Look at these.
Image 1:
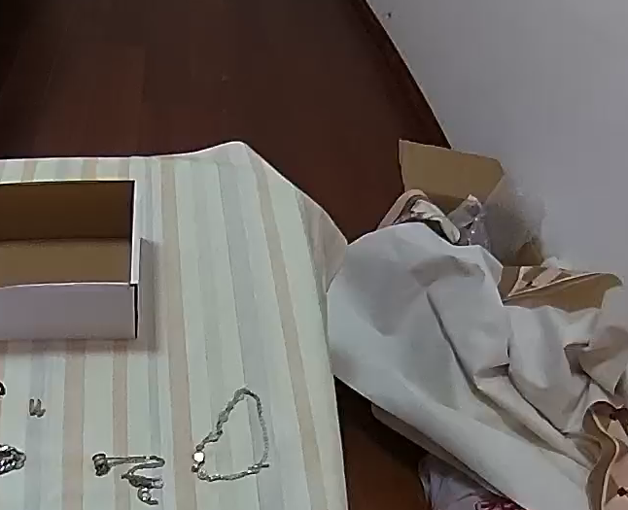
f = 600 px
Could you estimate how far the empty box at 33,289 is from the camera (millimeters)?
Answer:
401 millimetres.
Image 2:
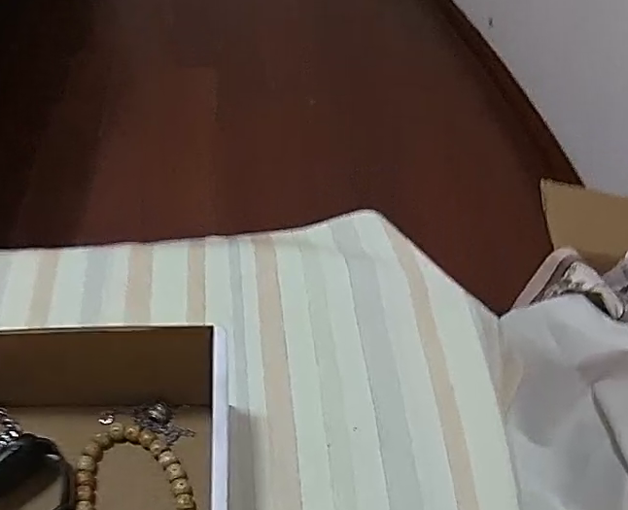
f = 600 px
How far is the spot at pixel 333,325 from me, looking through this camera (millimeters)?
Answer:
366 millimetres.
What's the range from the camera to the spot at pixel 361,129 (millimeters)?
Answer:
1335 millimetres.
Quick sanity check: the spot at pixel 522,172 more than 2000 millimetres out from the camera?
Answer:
Nope.
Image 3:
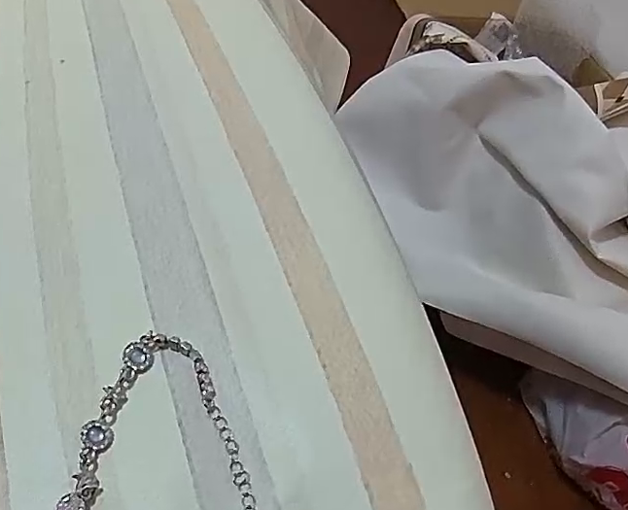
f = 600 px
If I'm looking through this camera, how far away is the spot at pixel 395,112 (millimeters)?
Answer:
651 millimetres.
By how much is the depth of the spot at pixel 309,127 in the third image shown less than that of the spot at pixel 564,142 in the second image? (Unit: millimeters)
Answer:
1042 millimetres.
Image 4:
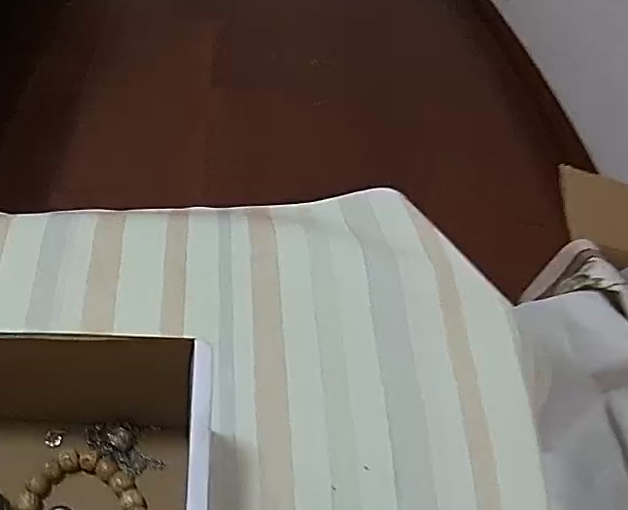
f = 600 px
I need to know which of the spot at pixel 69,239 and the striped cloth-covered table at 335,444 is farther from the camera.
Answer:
The spot at pixel 69,239.
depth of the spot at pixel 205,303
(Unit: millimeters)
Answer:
289 millimetres.
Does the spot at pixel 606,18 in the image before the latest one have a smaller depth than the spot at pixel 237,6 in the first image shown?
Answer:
Yep.
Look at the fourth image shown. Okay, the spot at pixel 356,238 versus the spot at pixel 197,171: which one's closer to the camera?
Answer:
The spot at pixel 356,238.
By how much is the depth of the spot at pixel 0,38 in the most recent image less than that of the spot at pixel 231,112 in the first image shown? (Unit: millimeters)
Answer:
255 millimetres.
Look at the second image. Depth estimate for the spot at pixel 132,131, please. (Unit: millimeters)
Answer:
1258 millimetres.
